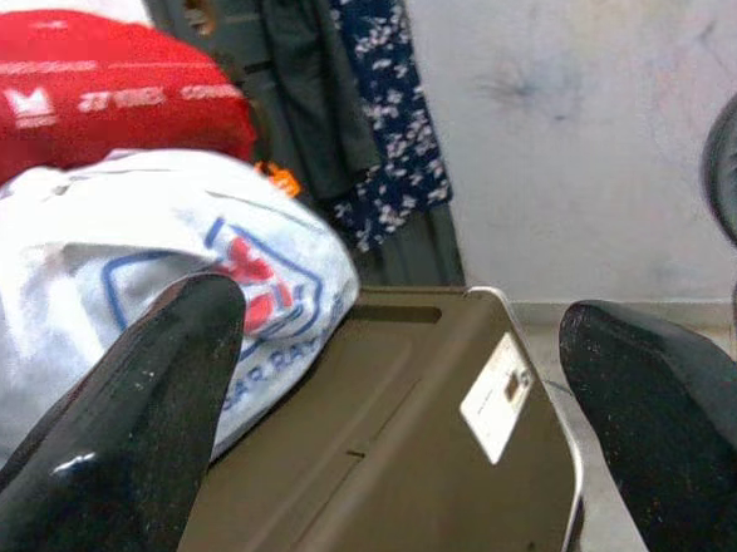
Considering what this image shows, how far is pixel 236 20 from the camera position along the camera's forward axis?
889 mm

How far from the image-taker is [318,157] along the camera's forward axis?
989 mm

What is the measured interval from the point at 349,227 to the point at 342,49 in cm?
34.7

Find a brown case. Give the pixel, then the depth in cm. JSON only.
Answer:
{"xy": [407, 419], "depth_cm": 32.7}

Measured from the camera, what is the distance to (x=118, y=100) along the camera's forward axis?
1.370 ft

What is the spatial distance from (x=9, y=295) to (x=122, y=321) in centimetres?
6.2

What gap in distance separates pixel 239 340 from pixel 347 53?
95.4 centimetres

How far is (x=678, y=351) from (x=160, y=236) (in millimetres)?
312

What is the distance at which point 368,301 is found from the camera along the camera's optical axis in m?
0.486

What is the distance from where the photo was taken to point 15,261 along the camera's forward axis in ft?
1.002

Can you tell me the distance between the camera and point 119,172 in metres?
0.388

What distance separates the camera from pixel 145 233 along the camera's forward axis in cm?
32.3

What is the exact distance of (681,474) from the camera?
0.221 feet

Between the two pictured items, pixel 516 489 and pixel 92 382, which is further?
pixel 516 489

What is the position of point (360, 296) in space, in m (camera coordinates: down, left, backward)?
(0.020, 0.007, -0.500)

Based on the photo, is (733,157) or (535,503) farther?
(733,157)

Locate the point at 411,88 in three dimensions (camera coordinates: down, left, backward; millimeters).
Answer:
(-444, -101, -1211)

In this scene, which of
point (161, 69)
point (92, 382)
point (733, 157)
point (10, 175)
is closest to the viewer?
point (92, 382)
